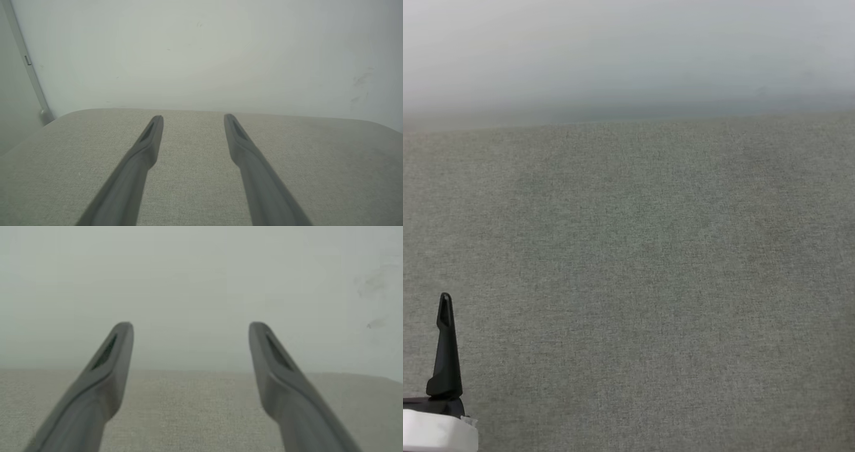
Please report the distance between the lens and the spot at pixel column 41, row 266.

About 0.590 m.

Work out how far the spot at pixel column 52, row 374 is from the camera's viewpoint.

About 0.485 m.

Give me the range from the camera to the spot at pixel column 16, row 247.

About 0.575 m.

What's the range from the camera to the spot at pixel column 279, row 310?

About 0.615 m.

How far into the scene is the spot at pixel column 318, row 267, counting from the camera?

About 0.574 m.

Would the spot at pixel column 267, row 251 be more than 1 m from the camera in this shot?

No.

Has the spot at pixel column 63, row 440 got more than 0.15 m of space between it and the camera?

No.

